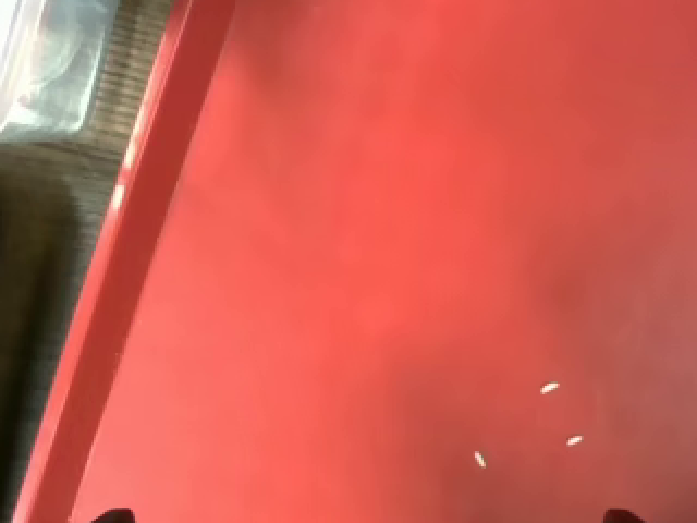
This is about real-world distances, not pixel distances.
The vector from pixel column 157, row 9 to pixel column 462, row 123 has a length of 0.10 m.
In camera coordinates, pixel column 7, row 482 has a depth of 0.23 m.
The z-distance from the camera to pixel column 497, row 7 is 0.23 m.
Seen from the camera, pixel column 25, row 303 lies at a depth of 0.23 m.
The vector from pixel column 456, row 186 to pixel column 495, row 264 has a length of 0.03 m.
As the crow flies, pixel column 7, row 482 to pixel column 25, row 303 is 0.06 m.
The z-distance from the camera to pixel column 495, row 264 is 0.24 m.
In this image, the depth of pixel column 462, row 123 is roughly 0.23 m.
